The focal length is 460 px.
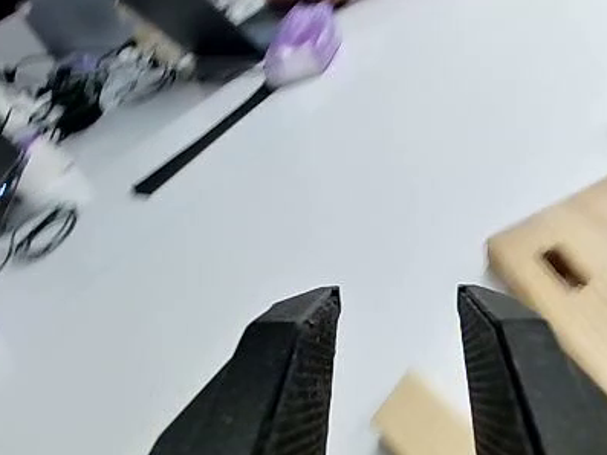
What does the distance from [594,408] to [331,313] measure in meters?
0.05

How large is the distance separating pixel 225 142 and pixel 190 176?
0.231 ft

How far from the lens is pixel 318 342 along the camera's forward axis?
0.08m

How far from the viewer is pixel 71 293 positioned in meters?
0.52

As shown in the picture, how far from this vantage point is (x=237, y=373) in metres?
0.07

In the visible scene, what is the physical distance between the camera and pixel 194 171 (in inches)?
24.56

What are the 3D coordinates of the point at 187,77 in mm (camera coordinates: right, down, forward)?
(-220, -292, 997)

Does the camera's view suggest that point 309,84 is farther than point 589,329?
Yes

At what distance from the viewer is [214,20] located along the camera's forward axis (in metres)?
0.85

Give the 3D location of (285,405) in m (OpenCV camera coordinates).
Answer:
(-0.003, 0.025, 0.063)

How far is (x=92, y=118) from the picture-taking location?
104.3 cm

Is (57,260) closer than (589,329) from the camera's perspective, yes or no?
No

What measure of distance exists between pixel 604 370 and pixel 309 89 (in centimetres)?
56.0

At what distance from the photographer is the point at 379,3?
826mm

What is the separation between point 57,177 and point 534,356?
0.87 meters

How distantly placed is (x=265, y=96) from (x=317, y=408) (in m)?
0.68

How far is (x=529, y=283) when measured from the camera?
0.23 meters

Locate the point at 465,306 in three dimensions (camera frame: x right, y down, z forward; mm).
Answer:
(33, 16, 90)

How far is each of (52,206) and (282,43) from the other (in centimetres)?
40.3

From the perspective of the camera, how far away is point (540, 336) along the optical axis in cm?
6.7
